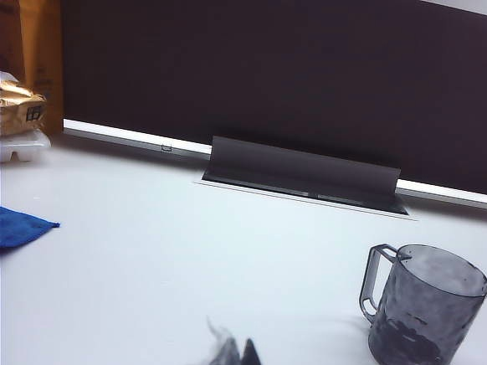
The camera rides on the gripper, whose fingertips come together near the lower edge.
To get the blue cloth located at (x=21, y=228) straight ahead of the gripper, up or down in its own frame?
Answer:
down
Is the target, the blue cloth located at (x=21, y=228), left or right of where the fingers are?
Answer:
left
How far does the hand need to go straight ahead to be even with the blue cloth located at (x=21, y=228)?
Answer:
29 cm
